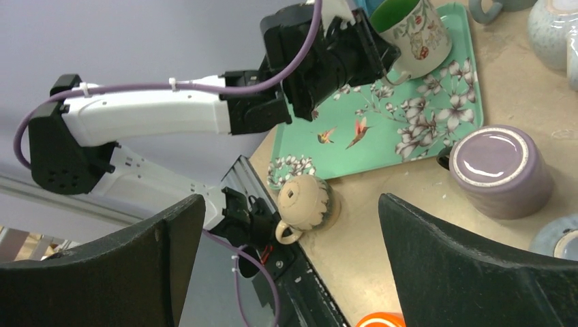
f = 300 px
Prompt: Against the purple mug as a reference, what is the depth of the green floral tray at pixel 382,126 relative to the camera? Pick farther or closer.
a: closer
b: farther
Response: b: farther

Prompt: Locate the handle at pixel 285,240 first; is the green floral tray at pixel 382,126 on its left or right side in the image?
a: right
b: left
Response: a: right

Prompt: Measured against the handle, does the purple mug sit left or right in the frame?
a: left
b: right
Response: b: right

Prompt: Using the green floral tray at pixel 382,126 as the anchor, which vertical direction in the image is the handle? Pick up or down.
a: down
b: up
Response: a: down

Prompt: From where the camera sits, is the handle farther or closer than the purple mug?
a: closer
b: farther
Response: b: farther

